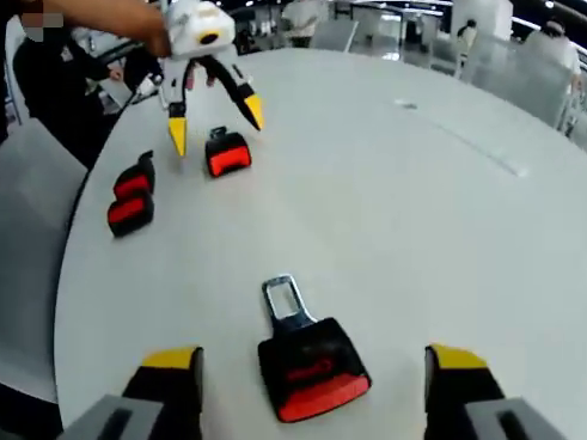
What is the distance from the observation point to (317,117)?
38.9 centimetres

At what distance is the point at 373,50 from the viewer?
4118 millimetres

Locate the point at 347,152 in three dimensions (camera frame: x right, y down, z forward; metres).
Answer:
(0.065, -0.084, 0.298)

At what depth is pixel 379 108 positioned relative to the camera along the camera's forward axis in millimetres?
410

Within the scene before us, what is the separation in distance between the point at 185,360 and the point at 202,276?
0.327ft

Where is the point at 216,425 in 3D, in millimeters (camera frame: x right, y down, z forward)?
(-46, 116, 104)

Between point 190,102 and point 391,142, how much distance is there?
0.540m

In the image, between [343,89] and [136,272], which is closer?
[136,272]

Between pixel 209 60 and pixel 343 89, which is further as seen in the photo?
pixel 343 89

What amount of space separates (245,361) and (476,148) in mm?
409

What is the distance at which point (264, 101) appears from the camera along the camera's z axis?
0.488 meters

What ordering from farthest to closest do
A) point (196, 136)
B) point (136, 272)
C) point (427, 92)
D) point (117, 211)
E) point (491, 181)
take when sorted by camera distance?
point (427, 92)
point (196, 136)
point (491, 181)
point (117, 211)
point (136, 272)

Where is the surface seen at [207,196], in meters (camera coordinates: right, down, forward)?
(-0.091, -0.025, 0.256)

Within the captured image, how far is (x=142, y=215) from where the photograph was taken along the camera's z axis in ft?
0.724

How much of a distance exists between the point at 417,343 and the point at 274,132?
32.5 centimetres

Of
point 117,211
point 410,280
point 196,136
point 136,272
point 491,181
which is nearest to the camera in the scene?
point 410,280

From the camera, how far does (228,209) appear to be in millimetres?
238

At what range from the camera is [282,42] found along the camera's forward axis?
4563 millimetres

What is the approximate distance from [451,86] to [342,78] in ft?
1.189

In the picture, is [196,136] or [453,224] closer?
[453,224]

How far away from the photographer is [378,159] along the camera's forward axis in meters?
0.284

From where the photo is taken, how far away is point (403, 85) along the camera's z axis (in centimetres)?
54.9

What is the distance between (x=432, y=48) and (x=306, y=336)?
3.379m
